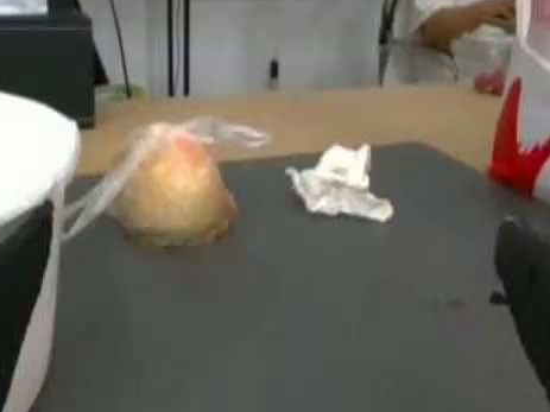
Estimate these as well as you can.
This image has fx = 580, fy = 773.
**Question:** quick check: the point at (271, 331) or the point at (261, 13) closer to cam? Tell me briefly.
**Answer:** The point at (271, 331), I think.

**Question:** how far away is the point at (220, 71) from the point at (394, 279)
[centimetres] Tell me briefly.
**Answer:** Just about 313.3 centimeters.

**Question:** Need the closer of the point at (284, 329) and the point at (394, 279) to the camera. Tell me briefly.
**Answer:** Closer: the point at (284, 329)

**Question:** Give me the depth of the point at (478, 178). [centimetres] Tell me briefly.
**Answer:** The point at (478, 178) sits about 60.8 centimeters away.

**Question:** The point at (381, 328) or the point at (220, 71): which one is farther away from the camera? Tell me briefly.
**Answer:** Looks like the point at (220, 71).

**Question:** So how far is the point at (284, 329) from the point at (271, 331) in centimetres? Tell me briefly.
**Answer:** Around 0.9 centimeters.

